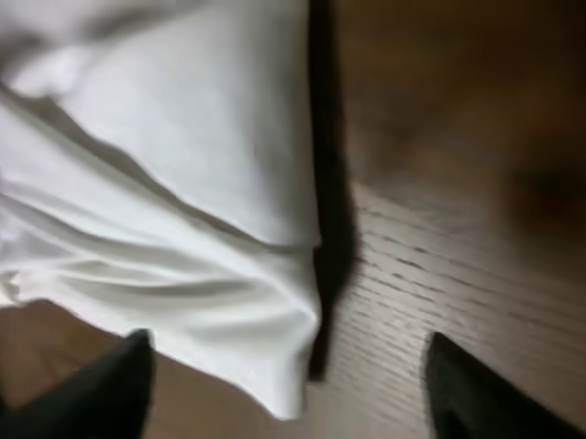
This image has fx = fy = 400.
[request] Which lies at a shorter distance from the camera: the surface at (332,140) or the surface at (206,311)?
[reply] surface at (332,140)
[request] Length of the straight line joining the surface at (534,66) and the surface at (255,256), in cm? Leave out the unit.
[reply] 10.3
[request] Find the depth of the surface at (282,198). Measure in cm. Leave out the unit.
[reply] 13.8
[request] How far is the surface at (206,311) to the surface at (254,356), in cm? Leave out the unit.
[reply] 2.8
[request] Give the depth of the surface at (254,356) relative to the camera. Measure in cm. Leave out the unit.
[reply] 16.4
